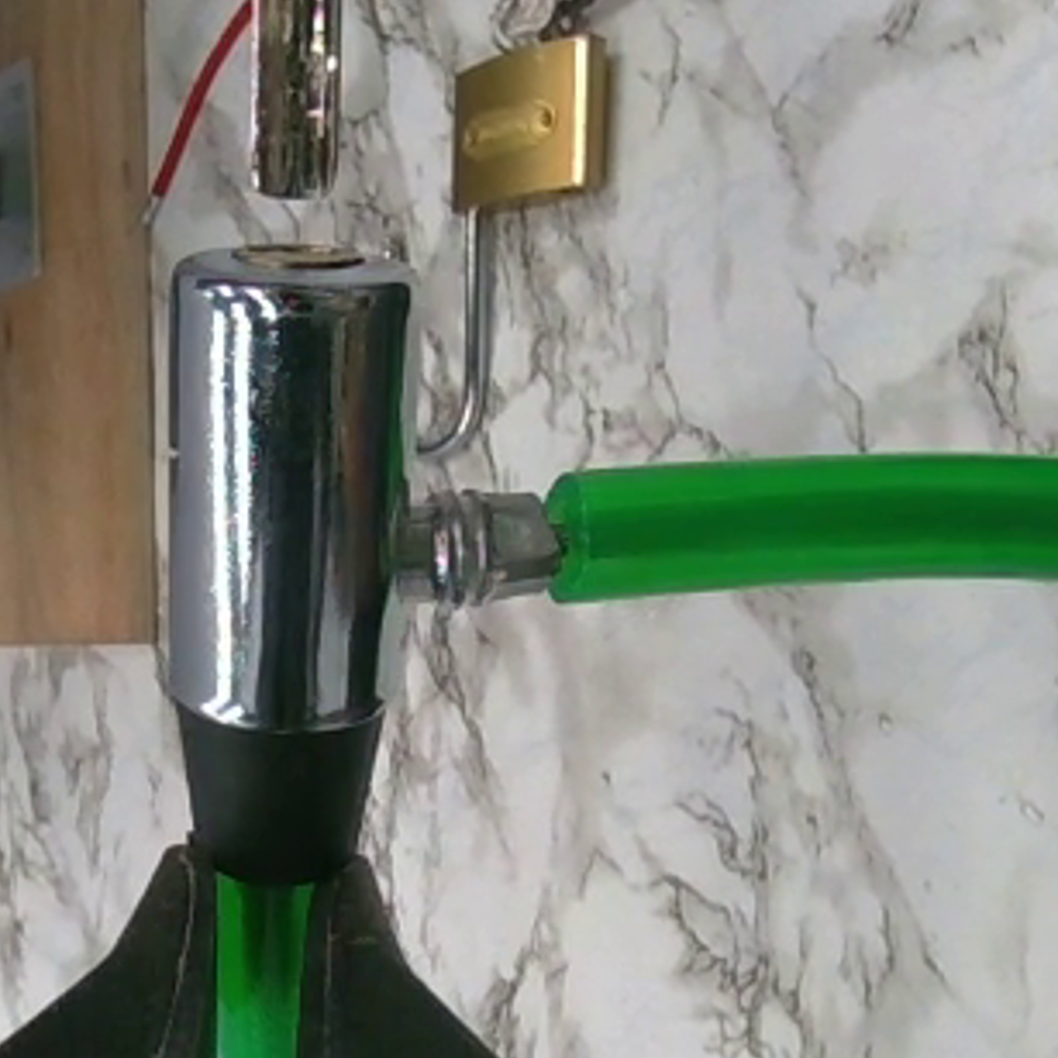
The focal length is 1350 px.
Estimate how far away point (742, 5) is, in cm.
38.7
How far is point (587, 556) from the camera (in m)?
0.123
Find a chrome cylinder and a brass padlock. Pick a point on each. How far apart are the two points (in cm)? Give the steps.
Chrome cylinder: at (294, 367), depth ≈ 10.7 cm
Brass padlock: at (529, 115), depth ≈ 42.2 cm
Difference across the image ≈ 17.4 cm
Depth difference = 42.2 − 10.7 = 31.5 cm
Straight-line distance = √(difference across the image² + depth difference²) = √(17.4² + 31.5²) = 36.0 cm
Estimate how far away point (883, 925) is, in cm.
37.4
